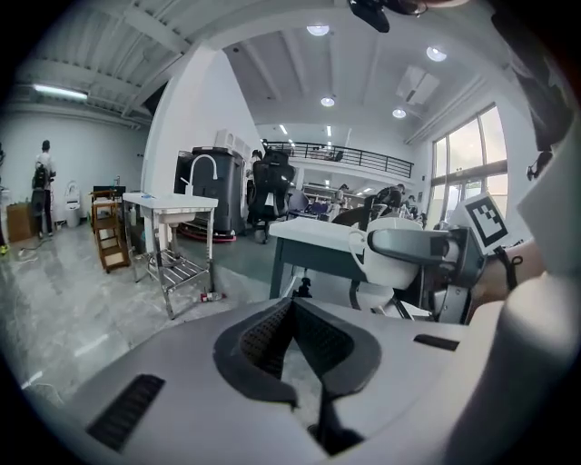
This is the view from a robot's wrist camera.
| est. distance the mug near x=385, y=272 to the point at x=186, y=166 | 6.3 feet. |
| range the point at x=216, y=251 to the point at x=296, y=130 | 24.8 feet. |
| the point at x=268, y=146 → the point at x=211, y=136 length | 16.5 feet. |
